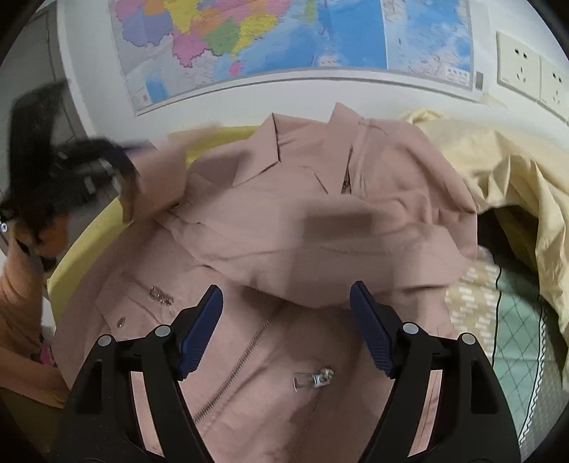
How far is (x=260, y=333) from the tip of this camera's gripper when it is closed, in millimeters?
55

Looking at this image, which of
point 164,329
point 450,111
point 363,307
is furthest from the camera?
point 450,111

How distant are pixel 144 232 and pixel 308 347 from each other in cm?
26.3

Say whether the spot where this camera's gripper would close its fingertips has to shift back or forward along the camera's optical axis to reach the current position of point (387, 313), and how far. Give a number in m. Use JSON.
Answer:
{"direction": "back", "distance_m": 0.051}

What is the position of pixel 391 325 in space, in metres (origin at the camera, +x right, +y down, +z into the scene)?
(0.041, 0.036, 0.072)

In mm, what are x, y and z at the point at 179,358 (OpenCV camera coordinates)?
(-36, 42, 59)

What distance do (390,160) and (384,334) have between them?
0.154 meters

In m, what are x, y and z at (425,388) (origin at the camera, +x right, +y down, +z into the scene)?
(0.040, 0.044, 0.040)

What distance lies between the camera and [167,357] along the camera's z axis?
0.184 ft

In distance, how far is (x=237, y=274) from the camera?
19.5 cm

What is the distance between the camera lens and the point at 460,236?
0.436ft

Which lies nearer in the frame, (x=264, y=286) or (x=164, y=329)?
(x=164, y=329)

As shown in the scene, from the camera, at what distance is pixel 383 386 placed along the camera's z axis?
11.0cm

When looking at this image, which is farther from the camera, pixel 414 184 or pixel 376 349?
pixel 414 184

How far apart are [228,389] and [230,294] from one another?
85 mm

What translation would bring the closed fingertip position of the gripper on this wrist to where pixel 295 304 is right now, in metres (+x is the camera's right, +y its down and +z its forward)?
(0.008, 0.022, 0.042)

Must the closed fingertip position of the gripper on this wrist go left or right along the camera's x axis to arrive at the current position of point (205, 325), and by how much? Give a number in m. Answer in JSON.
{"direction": "left", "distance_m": 0.034}

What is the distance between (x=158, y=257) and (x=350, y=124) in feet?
0.945

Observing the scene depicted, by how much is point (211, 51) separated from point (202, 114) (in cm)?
16.3

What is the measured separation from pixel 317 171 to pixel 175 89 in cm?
45.3

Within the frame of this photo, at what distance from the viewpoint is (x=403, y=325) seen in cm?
6.9

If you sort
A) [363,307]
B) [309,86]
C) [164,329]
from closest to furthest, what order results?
1. [164,329]
2. [363,307]
3. [309,86]

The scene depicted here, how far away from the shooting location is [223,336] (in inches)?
6.26

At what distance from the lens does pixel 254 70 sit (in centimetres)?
31.5

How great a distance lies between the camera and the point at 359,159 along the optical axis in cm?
21.6

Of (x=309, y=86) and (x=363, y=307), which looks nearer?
(x=363, y=307)

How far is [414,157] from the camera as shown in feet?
0.512
